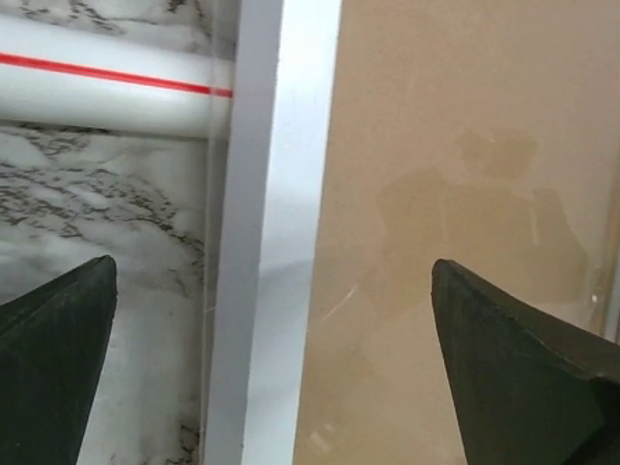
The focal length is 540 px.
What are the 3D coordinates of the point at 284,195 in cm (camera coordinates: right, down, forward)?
(-0.7, -1.0, 14.7)

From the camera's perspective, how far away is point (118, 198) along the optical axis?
0.17m

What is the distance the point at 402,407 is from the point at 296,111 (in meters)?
0.17

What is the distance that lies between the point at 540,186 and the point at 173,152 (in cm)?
20.6

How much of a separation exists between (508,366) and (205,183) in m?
0.12

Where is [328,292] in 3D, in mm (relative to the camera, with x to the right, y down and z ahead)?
(7, 23, 212)

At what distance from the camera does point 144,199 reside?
0.565 feet

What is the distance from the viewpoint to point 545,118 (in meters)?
0.28

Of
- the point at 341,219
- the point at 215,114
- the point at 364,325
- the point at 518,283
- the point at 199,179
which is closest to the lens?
the point at 215,114

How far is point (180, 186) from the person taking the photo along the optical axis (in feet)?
0.59

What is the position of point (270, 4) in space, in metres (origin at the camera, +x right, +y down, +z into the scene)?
(-0.010, -0.058, 0.135)

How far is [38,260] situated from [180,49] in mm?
80

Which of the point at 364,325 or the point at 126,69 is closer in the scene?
the point at 126,69

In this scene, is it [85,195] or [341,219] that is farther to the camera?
[341,219]

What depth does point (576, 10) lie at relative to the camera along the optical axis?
0.28 m

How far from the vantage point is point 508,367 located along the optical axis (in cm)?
9.8

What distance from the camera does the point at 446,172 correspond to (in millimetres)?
242

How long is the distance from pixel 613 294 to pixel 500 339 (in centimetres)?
32.1

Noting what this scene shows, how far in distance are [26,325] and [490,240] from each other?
0.23 m

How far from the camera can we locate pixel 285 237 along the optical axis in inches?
5.92

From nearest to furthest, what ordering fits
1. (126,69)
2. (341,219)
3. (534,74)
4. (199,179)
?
(126,69), (199,179), (341,219), (534,74)

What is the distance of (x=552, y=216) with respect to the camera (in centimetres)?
30.8

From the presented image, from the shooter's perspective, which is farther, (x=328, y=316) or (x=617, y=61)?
(x=617, y=61)
